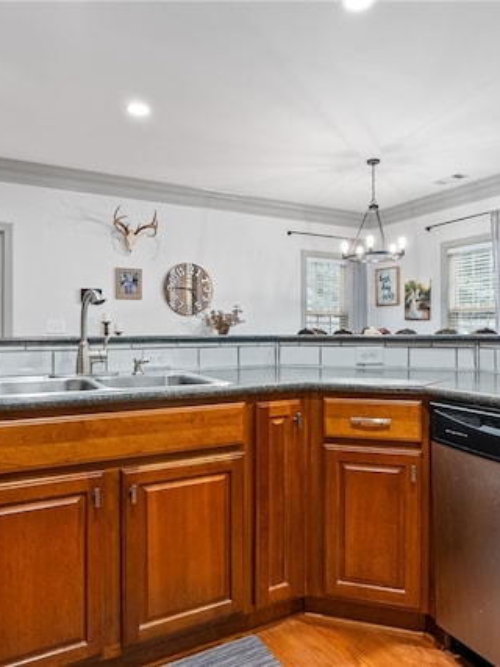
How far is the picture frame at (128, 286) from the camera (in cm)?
473.4
